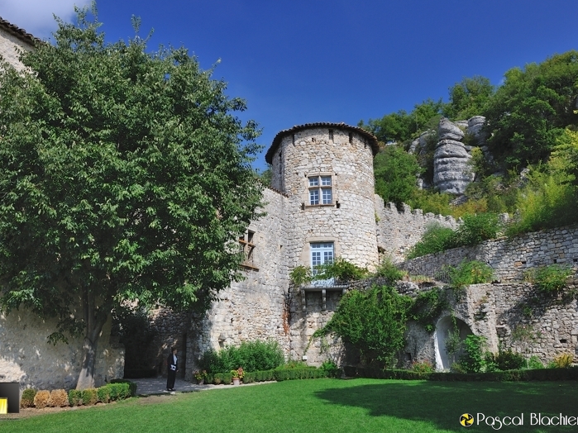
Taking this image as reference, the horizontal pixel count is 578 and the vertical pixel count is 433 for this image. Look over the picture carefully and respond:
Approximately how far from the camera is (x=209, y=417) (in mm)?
9549

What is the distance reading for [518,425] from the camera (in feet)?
24.5

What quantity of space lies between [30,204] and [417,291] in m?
14.3

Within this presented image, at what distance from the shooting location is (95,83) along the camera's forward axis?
12116 mm

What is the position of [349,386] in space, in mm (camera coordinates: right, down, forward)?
(1968, 5532, 14728)

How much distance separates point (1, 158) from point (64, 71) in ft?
9.29

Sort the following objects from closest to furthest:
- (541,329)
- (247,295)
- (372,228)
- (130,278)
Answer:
(130,278)
(541,329)
(247,295)
(372,228)

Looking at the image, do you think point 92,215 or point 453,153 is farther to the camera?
point 453,153

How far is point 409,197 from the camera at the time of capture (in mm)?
35980

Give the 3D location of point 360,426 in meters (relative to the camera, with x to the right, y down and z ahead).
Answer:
(1.26, 3.71, 7.98)

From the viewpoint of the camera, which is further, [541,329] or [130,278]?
[541,329]

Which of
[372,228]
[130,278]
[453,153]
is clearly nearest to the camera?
[130,278]

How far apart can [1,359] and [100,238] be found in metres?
4.15

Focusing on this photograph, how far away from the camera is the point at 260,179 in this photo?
16636 mm

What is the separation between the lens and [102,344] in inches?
574

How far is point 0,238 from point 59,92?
4253 mm

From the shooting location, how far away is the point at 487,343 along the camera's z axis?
52.0 ft

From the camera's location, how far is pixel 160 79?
13.1 meters

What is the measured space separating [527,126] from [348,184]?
2430 centimetres

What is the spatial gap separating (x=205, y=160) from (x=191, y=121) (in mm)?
1289

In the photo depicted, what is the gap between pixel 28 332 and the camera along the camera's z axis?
12.7m

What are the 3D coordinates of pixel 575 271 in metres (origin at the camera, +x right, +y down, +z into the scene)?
(11.39, 2.18, 17.79)
